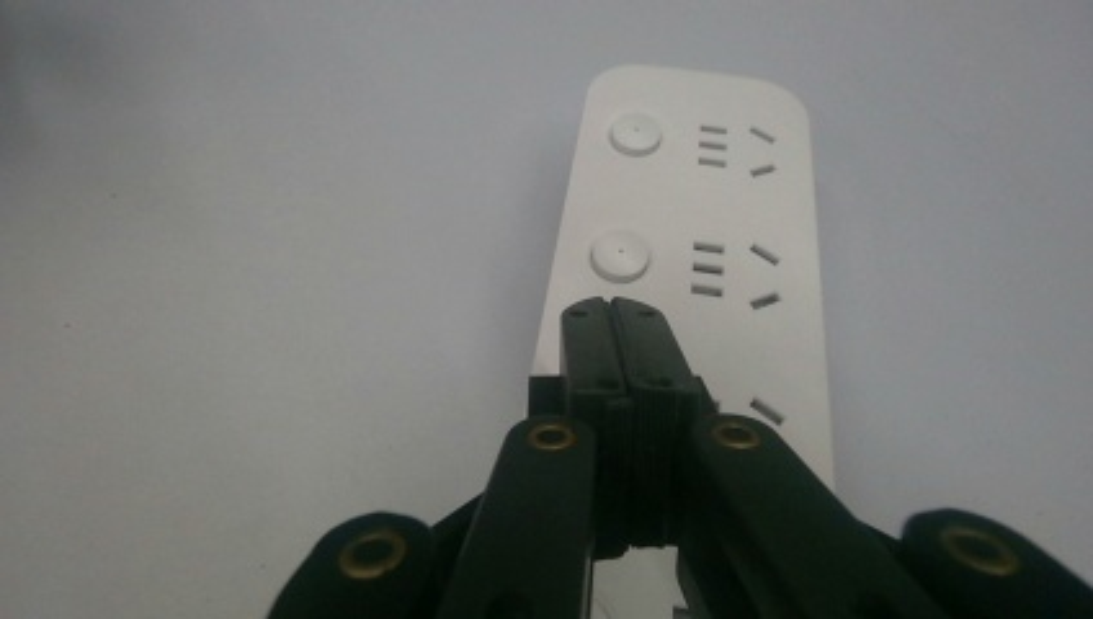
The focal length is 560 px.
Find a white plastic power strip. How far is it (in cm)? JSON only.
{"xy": [761, 205], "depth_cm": 15.1}
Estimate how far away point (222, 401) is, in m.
0.156
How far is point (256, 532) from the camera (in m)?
0.140
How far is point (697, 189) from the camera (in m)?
0.153
